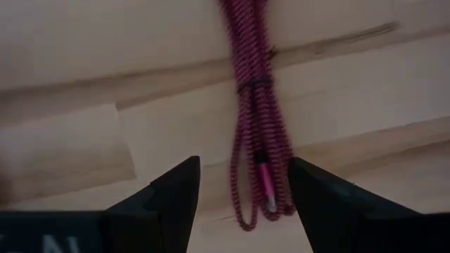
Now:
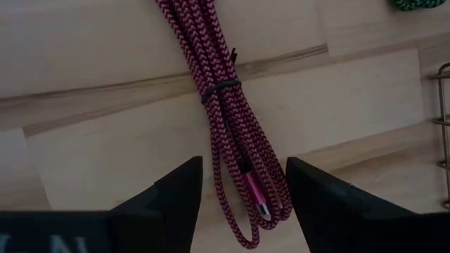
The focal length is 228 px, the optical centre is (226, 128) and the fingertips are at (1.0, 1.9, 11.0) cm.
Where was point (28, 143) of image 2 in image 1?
[119, 116]
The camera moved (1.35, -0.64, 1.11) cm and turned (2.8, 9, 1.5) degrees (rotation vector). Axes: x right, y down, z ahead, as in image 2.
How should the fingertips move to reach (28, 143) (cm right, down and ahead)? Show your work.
Match in image 1: (119, 116)
Lens distortion: small
Corrected for the turn = (119, 116) rotated by (-2.8, -9, -1.5) degrees = (71, 130)
Shift in x = 71 - 28 = 43 px
Pixels from centre = 71 - 226 = -155 px
Depth = (focal length * move right - pixels from centre * move ahead) / shift = (228 * 1.35 - (-155) * 1.11) / 43 = (307.8 - (-172.05)) / 43 = 479.85 / 43 = 11.2 cm
Right of the camera ≈ -9.9 cm
Down from the camera ≈ 0.8 cm
Offset = (right, down, depth) - fingertips = (-9.9, 0.8, 11.2) - (1.0, 1.9, 11.0) = (-10.9, -1.1, 0.2) cm
Between the fingers? no
